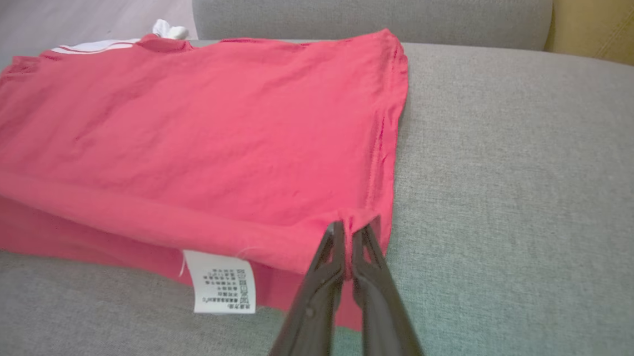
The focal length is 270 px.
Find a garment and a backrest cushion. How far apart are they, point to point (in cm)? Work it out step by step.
Garment: at (200, 135), depth: about 20.5 cm
Backrest cushion: at (372, 10), depth: about 36.8 cm
Gap across the image: about 25.9 cm
Depth gap = 36.8 - 20.5 = 16.3 cm
Distance = sqrt(gap across the image^2 + depth gap^2) = sqrt(25.9^2 + 16.3^2) = 30.6 cm
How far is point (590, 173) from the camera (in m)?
0.180
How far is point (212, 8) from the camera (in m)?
0.409
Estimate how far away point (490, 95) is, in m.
0.217
